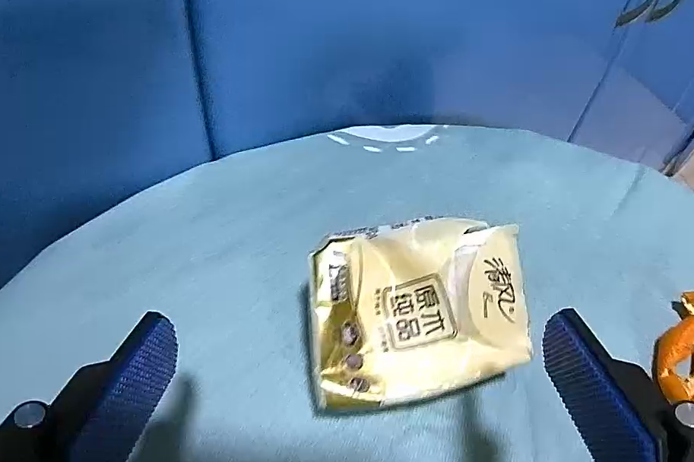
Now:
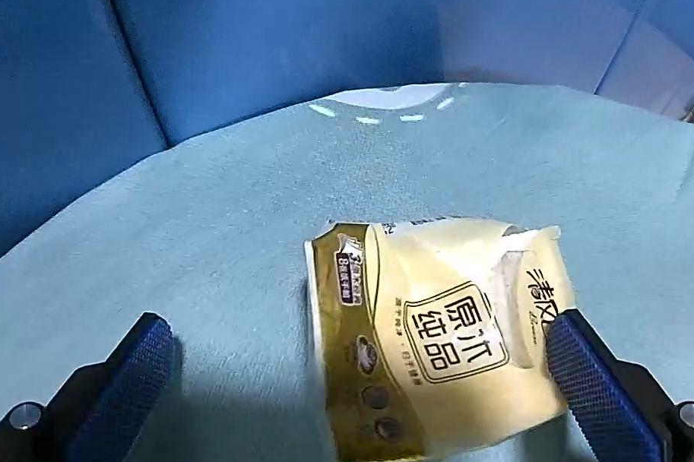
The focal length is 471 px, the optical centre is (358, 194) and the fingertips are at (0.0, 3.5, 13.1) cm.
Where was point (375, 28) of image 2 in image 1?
[380, 76]
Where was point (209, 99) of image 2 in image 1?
[246, 125]
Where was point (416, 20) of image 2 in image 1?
[415, 70]
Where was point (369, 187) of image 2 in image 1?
[370, 197]
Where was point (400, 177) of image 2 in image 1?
[394, 191]
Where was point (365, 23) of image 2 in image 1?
[373, 73]
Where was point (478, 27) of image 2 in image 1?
[464, 76]
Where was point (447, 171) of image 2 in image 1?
[431, 188]
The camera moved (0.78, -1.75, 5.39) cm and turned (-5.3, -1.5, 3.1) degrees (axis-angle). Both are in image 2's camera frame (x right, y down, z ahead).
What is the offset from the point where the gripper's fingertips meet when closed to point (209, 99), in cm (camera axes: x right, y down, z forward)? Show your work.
Match in image 1: (246, 125)
Lens distortion: too large to triangulate
Depth by eye ≈ 16.9 cm
Right of the camera ≈ -5.6 cm
Down from the camera ≈ -3.6 cm
Offset = (right, down, depth) − fingertips = (-5.6, -3.6, 16.9) − (0.0, 3.5, 13.1) = (-5.6, -7.1, 3.8) cm
Would closing now pinch that exact spot? no
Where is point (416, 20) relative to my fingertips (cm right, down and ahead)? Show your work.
Match in image 1: (415, 70)
Lens distortion: small
Corrected for the turn = (415, 70) rotated by (5.3, 1.5, -3.1) degrees = (421, 18)
Disparity in x = 421 − 416 = 5 px, too small to triangulate
Depth by eye ≈ 19.7 cm
Right of the camera ≈ 2.5 cm
Down from the camera ≈ -7.7 cm
Offset = (right, down, depth) − fingertips = (2.5, -7.7, 19.7) − (0.0, 3.5, 13.1) = (2.5, -11.2, 6.6) cm
Would closing now pinch that exact spot? no
